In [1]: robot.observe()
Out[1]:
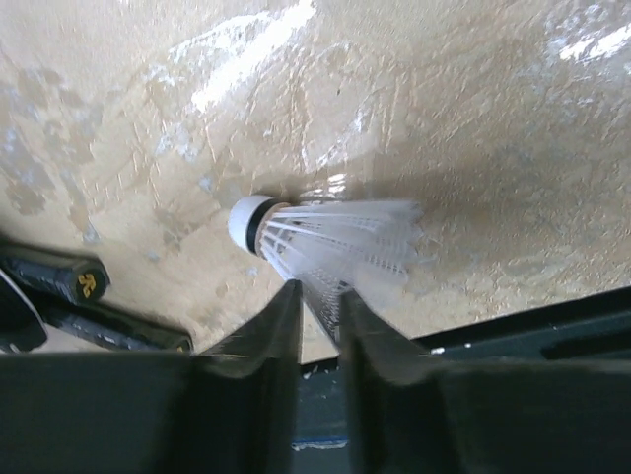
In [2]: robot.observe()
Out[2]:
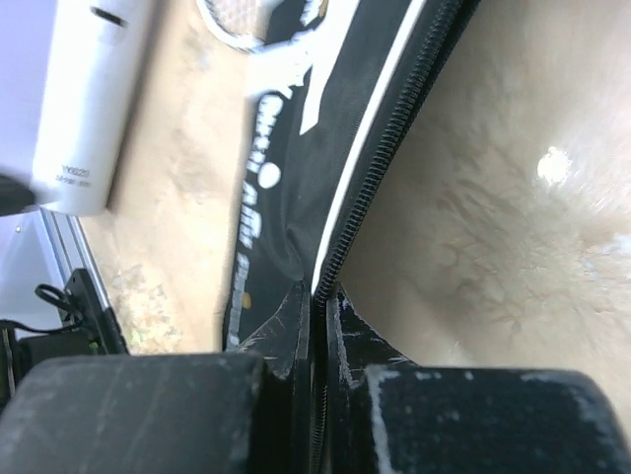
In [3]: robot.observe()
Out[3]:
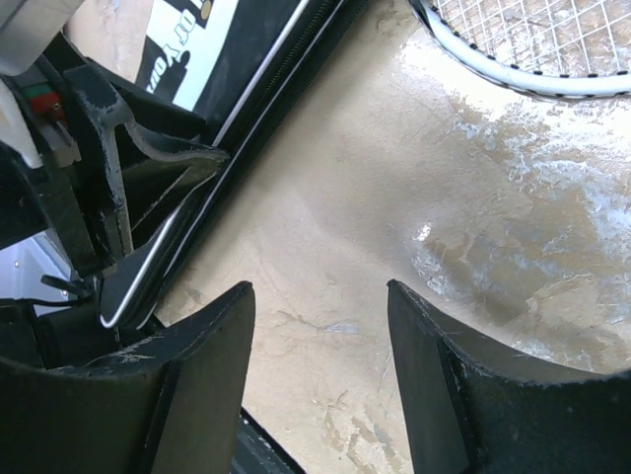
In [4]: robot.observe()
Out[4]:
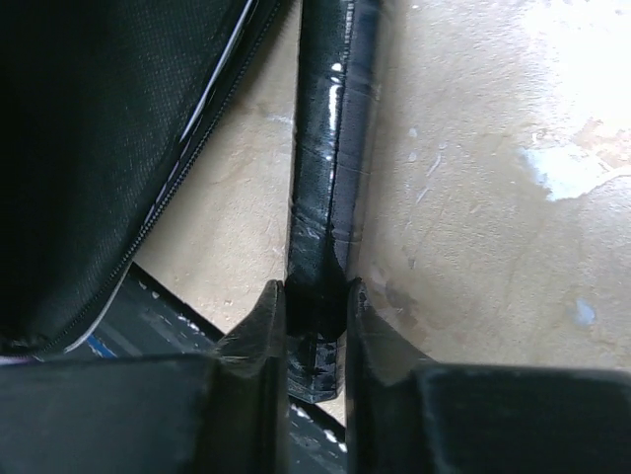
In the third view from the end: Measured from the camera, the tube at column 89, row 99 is 34.7 centimetres away.
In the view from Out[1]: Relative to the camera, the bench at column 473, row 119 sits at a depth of 13.3 centimetres.
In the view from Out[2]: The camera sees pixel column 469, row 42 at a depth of 20.0 centimetres.
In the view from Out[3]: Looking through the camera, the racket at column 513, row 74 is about 16.5 centimetres away.
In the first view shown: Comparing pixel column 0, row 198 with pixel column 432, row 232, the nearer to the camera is pixel column 432, row 232.
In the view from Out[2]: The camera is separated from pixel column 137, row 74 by 38.9 centimetres.
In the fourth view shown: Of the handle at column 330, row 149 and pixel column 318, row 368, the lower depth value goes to the handle at column 330, row 149.
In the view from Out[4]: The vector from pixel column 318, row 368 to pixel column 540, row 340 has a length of 7.7 centimetres.
